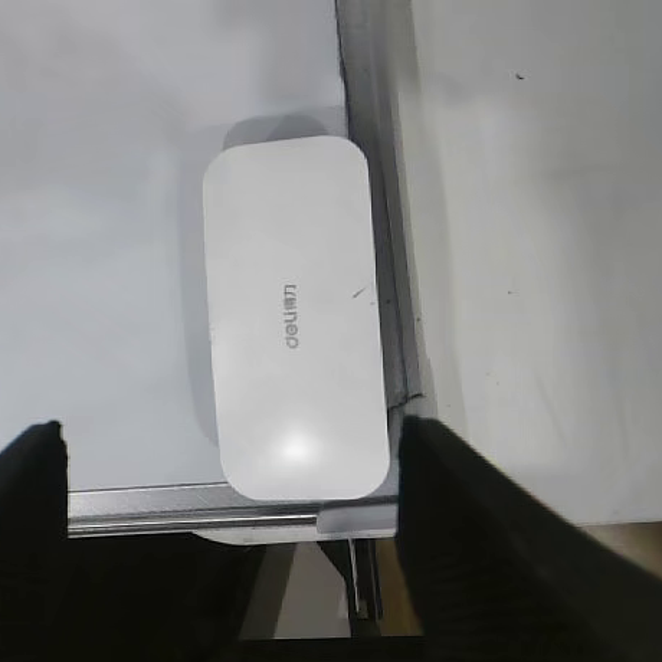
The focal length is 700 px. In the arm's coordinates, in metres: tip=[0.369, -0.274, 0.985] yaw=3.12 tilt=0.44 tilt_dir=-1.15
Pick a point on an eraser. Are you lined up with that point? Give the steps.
Eraser: at (289, 338)
Where the gripper would land: (296, 374)
Offset right in the image ≈ -0.003 m
Offset up in the image ≈ 0.013 m
Image right, in the arm's axes = (cos(yaw), sin(yaw)) = (cos(3.12), sin(3.12)) = (-1.000, 0.022)
Image up, in the arm's axes = (-sin(yaw), cos(yaw)) = (-0.022, -1.000)
Move = offset right · image right + offset up · image up = -0.003 · (-1.000, 0.022) + 0.013 · (-0.022, -1.000) = (0.003, -0.013) m
Target = tip + move = (0.369, -0.274) + (0.003, -0.013) = (0.372, -0.287) m
Length of the move = √(0.003² + (-0.013)²) = 0.013 m
Lined up (within 0.02 m)? 0.013 < 0.02, so yes
